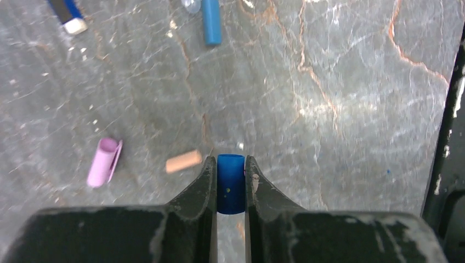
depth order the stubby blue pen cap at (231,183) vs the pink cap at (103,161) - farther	pink cap
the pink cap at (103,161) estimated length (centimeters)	4.5
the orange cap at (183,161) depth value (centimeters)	20.6
